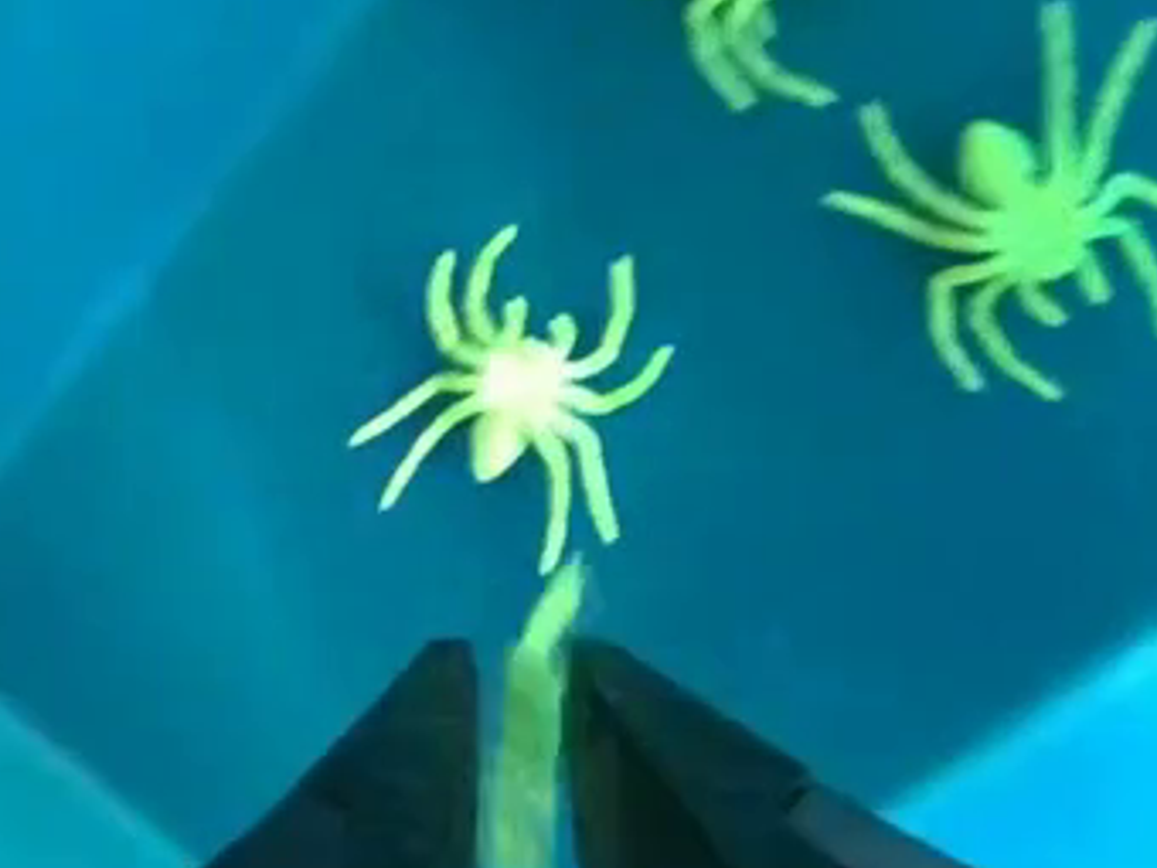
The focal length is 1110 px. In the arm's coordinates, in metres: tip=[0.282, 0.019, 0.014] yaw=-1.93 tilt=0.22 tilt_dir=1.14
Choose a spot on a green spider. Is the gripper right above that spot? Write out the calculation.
Green spider: at (1039, 209)
Going straight down, the gripper lands at: (560, 597)
Gap right in the picture ≈ 0.044 m
Gap up in the picture ≈ 0.045 m
Picture right, in the arm's axes = (cos(yaw), sin(yaw)) = (cos(-1.93), sin(-1.93)) = (-0.352, -0.936)
Picture up, in the arm's axes = (-sin(yaw), cos(yaw)) = (0.936, -0.352)
Move = gap right × picture right + gap up × picture up = 0.044 × (-0.352, -0.936) + 0.045 × (0.936, -0.352) = (0.027, -0.057) m
Goal = tip + move = (0.282, 0.019) + (0.027, -0.057) = (0.309, -0.038) m
Length of the move = √(0.027² + (-0.057)²) = 0.063 m
Lined up (within 0.02 m)? 0.063 ≥ 0.02, so no
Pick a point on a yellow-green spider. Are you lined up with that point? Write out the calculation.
Yellow-green spider: at (525, 399)
Going straight down, the gripper lands at: (560, 597)
Gap right in the picture ≈ -0.005 m
Gap up in the picture ≈ 0.024 m
Picture right, in the arm's axes = (cos(yaw), sin(yaw)) = (cos(-1.93), sin(-1.93)) = (-0.352, -0.936)
Picture up, in the arm's axes = (-sin(yaw), cos(yaw)) = (0.936, -0.352)
Move = gap right × picture right + gap up × picture up = -0.005 × (-0.352, -0.936) + 0.024 × (0.936, -0.352) = (0.024, -0.004) m
Goal = tip + move = (0.282, 0.019) + (0.024, -0.004) = (0.306, 0.015) m
Length of the move = √(0.024² + (-0.004)²) = 0.024 m
Lined up (within 0.02 m)? 0.024 ≥ 0.02, so no
